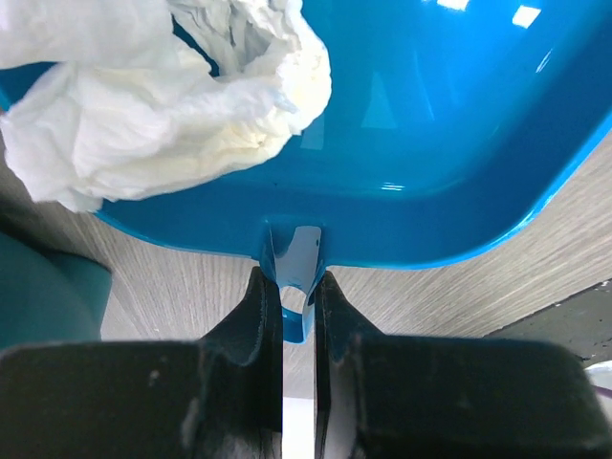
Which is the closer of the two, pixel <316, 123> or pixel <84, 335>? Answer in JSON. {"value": "pixel <316, 123>"}
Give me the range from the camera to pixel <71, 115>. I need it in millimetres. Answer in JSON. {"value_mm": 61}
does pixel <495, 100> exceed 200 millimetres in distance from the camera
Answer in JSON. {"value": false}
